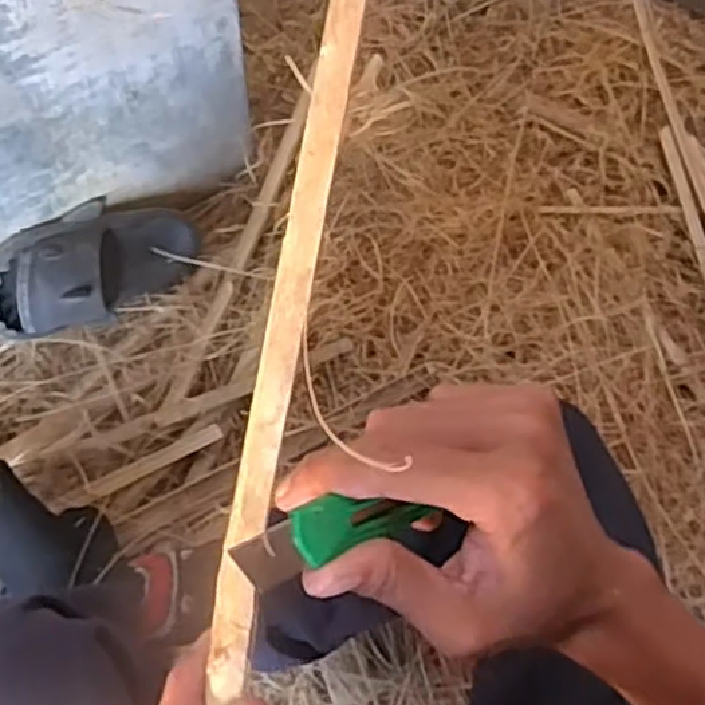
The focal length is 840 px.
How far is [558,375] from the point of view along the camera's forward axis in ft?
3.247

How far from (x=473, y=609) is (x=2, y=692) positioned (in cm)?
25.4

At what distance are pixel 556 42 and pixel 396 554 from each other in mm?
1090

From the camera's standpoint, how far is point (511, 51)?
1.246 m

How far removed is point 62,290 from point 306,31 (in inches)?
24.74

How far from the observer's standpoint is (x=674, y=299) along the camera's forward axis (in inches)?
41.32

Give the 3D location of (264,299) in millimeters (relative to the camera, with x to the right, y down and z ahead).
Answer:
(-111, -70, 1034)

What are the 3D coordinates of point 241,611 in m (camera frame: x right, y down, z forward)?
(-0.038, 0.083, 0.293)

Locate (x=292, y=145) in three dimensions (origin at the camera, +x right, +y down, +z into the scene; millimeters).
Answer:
(-85, -294, 1148)

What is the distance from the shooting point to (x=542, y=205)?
3.687ft

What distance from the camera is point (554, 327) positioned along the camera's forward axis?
1.018 metres

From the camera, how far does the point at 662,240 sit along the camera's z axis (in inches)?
42.39

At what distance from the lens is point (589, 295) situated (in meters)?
1.039

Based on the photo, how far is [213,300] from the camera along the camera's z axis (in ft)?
3.486

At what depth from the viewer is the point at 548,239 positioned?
3.550 feet

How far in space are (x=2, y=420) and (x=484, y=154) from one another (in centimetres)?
71.6

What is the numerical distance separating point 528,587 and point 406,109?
0.799 metres
